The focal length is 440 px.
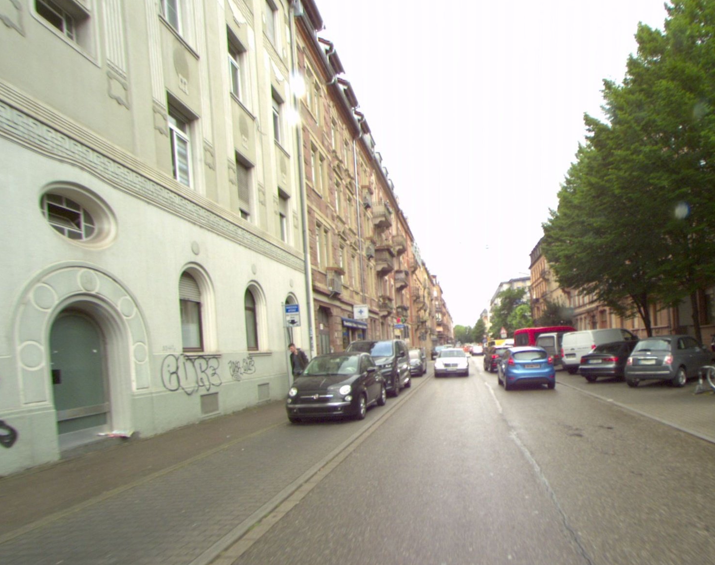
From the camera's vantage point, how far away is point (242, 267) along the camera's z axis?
14.0 meters

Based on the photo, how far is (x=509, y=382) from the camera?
13.3 m

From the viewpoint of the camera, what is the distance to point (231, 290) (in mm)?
13209

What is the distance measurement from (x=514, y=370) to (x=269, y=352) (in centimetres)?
782

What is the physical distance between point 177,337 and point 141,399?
5.69 ft

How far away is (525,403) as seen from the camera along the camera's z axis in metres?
11.1

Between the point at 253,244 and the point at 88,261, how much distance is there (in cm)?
625

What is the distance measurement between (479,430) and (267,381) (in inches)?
314

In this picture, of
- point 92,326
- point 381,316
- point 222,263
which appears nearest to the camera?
point 92,326

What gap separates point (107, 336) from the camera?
9.10 m

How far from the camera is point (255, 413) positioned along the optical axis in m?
12.9

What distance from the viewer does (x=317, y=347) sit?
18827 mm

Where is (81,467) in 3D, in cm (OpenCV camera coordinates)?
(-413, 292, 769)

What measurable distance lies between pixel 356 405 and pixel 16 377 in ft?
16.7

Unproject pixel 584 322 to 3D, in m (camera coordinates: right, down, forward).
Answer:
(25.98, 4.21, 46.11)

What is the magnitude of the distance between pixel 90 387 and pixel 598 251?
1636 cm

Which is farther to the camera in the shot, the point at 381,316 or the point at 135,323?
the point at 381,316

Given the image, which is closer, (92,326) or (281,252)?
(92,326)

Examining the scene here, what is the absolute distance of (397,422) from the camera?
974 cm

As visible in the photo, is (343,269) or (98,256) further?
(343,269)

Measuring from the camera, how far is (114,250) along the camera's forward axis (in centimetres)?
942

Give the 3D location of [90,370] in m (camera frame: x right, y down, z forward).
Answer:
(-4.54, 1.65, 9.06)

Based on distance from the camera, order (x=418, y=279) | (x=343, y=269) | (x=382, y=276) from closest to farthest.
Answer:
1. (x=343, y=269)
2. (x=382, y=276)
3. (x=418, y=279)
